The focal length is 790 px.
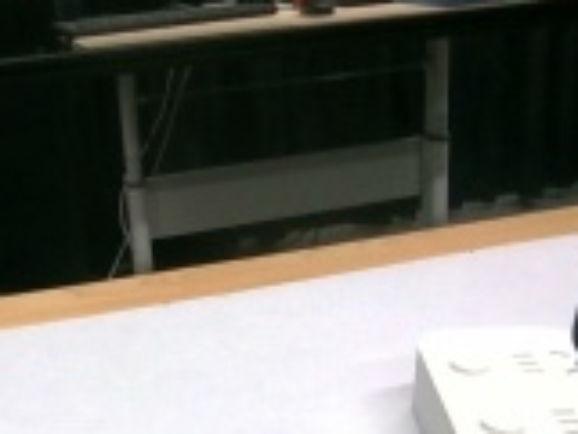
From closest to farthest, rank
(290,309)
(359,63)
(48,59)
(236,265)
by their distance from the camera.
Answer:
(290,309) < (236,265) < (48,59) < (359,63)

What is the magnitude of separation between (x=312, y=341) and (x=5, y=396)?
0.162 metres

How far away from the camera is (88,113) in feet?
6.903

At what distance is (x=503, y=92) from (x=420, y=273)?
2.277 meters

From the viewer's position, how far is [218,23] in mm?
1640

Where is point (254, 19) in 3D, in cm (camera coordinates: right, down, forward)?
(-7.6, -40.6, 164.1)

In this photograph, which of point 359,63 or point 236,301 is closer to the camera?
point 236,301

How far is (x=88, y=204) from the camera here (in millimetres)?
2175

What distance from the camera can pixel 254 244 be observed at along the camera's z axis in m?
2.283

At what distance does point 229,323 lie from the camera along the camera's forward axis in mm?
450

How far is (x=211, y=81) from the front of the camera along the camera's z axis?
2.348 meters

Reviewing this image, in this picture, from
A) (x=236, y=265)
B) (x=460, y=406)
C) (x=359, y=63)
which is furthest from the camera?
(x=359, y=63)

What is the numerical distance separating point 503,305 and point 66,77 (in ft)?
2.831

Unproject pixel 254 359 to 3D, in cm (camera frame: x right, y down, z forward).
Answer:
(-1.9, 7.4, 40.8)

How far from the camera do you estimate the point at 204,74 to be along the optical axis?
233.7 cm

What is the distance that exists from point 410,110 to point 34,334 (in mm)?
2157

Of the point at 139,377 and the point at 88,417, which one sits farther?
the point at 139,377

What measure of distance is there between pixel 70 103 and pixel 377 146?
0.826 meters

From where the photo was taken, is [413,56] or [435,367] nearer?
[435,367]

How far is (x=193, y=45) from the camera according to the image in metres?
1.230

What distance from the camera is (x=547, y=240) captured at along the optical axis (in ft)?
1.851

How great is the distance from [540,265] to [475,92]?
2198 mm

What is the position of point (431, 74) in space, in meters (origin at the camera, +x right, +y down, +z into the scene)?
(0.346, -0.357, 2.069)
